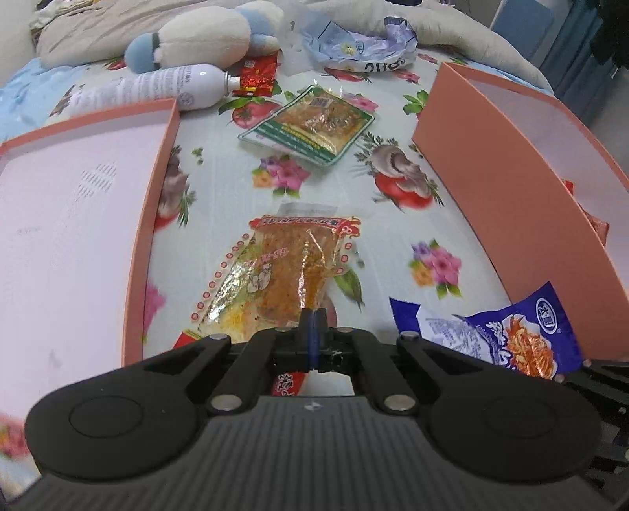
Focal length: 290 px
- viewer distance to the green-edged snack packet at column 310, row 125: 12.7 inches
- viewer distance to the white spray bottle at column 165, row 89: 10.9 inches
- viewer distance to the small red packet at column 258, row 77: 14.0 inches
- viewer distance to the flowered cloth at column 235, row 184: 10.7 inches
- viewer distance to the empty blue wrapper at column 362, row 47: 17.5 inches
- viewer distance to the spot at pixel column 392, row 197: 11.5 inches
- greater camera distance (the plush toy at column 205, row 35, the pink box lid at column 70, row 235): the plush toy
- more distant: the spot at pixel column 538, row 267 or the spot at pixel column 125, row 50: the spot at pixel column 125, row 50
